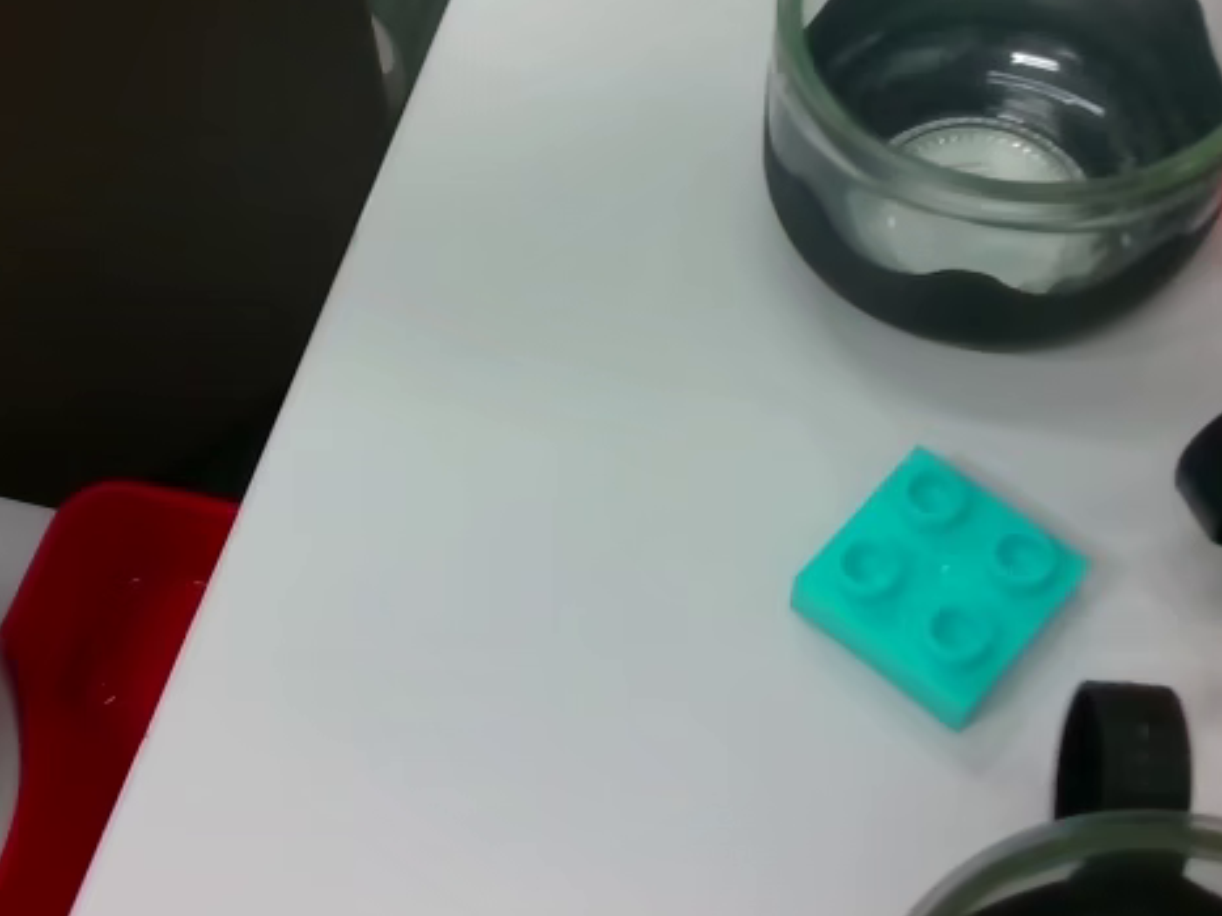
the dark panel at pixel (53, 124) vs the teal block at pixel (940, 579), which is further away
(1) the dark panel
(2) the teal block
(1)

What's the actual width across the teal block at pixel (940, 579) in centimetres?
3cm

